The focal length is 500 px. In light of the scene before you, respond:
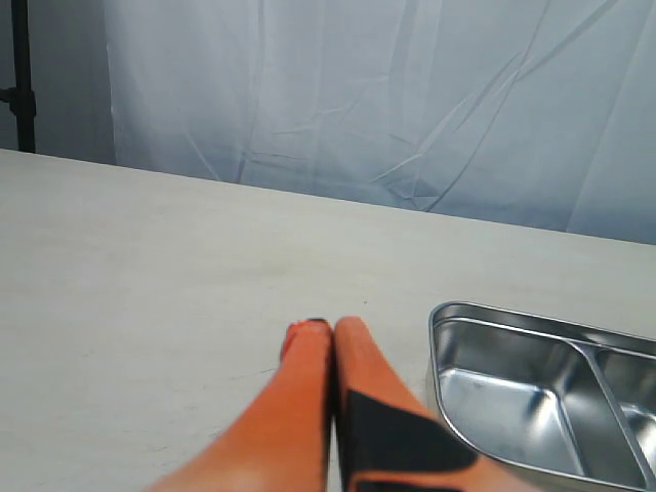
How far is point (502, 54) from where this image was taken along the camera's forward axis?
0.66m

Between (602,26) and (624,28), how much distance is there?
2.8 centimetres

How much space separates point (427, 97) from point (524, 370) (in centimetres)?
39.7

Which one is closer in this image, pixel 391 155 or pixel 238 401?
pixel 238 401

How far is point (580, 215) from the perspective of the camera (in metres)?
0.75

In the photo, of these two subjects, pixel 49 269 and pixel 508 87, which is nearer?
pixel 49 269

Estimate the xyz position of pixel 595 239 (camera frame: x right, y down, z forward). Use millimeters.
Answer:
(369, 23, 702)

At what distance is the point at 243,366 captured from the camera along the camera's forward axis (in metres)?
0.39

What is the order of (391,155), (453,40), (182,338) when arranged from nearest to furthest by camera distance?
(182,338), (453,40), (391,155)

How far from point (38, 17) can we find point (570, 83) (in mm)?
698

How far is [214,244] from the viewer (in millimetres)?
534

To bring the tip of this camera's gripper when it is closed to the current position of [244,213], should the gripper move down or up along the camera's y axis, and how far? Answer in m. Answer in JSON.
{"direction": "up", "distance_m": 0.043}

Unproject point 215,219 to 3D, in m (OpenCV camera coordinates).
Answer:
(-0.128, -0.004, 0.581)

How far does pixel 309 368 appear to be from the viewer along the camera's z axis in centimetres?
9.1

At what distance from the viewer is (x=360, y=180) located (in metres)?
0.74

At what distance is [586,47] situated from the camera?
647 mm

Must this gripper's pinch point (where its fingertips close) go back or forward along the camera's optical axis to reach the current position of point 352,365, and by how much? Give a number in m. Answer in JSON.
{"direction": "back", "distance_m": 0.027}

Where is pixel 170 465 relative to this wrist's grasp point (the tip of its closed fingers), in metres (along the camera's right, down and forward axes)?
(-0.096, 0.115, 0.188)

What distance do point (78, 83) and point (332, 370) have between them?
725 millimetres

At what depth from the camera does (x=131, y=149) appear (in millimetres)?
739

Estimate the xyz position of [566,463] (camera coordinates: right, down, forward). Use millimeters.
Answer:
(165, 166, 351)

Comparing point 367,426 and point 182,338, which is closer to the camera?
point 367,426

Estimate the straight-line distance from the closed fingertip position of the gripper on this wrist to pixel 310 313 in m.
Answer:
0.34

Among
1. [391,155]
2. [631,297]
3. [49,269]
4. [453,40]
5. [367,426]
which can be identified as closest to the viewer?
[367,426]

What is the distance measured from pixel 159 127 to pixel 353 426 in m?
0.71

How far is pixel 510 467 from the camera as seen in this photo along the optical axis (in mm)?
272

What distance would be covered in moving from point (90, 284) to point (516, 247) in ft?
1.59
